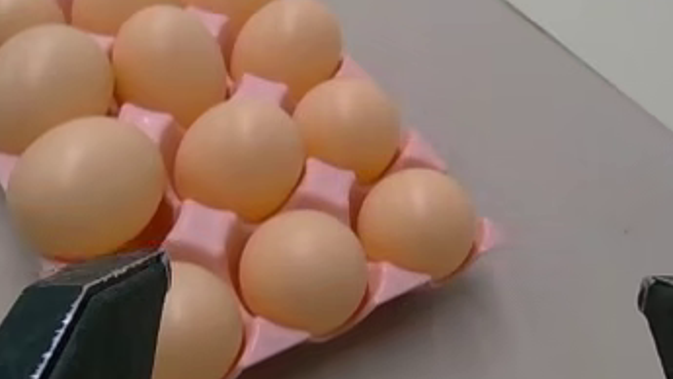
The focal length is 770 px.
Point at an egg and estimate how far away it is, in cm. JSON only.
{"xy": [303, 264], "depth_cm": 22.0}
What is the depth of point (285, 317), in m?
0.219
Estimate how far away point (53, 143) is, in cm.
22.5
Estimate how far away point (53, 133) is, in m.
0.229
